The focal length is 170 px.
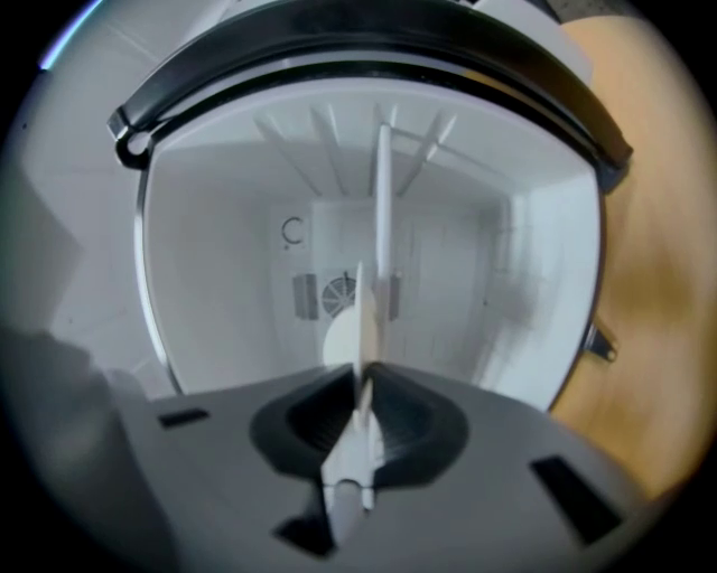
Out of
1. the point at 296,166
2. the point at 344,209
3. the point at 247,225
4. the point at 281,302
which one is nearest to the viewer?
the point at 296,166

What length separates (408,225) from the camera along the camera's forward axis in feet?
0.859

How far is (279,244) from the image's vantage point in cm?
27.0

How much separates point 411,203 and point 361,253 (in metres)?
0.118

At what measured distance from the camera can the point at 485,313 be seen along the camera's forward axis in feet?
0.817

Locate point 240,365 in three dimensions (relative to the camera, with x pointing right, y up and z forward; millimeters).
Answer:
(-163, -109, 184)

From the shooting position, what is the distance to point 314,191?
0.215 meters

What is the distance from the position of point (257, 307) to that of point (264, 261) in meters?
0.077

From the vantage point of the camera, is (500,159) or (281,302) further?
(281,302)

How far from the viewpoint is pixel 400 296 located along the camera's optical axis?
0.285m

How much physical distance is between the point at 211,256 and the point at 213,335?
8.6 cm

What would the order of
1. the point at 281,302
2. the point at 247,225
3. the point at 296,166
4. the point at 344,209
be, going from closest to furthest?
the point at 296,166
the point at 247,225
the point at 344,209
the point at 281,302

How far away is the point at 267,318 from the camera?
26.5 cm

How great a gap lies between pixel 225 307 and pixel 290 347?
0.170m

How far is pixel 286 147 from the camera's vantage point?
106mm

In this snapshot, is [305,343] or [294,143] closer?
[294,143]

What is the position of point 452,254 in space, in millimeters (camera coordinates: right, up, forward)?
(155, 51, 270)

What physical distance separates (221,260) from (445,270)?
32.7 cm

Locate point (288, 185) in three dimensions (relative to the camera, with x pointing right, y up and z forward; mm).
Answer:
(-92, 124, 184)

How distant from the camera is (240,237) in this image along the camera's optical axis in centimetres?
19.1

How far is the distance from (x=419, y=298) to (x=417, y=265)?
57 mm

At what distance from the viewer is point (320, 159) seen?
0.131 m

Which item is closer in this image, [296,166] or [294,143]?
[294,143]
